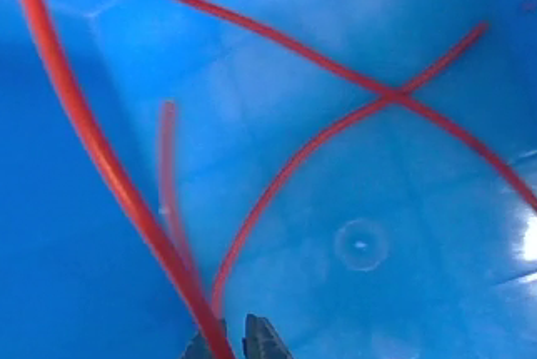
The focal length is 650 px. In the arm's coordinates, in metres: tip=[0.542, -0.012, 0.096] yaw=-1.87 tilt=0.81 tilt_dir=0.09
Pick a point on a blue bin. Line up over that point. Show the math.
Blue bin: pixel (17, 314)
Where the gripper would land: (319, 274)
Gap right in the picture ≈ -0.053 m
Gap up in the picture ≈ 0.002 m
Picture right, in the arm's axes = (cos(yaw), sin(yaw)) = (cos(-1.87), sin(-1.87)) = (-0.295, -0.956)
Picture up, in the arm's axes = (-sin(yaw), cos(yaw)) = (0.956, -0.295)
Move = gap right × picture right + gap up × picture up = -0.053 × (-0.295, -0.956) + 0.002 × (0.956, -0.295) = (0.018, 0.050) m
Goal = tip + move = (0.542, -0.012) + (0.018, 0.050) = (0.560, 0.038) m
Length of the move = √(0.018² + 0.050²) = 0.053 m
Lined up before moving (within 0.02 m)? 0.053 ≥ 0.02, so no
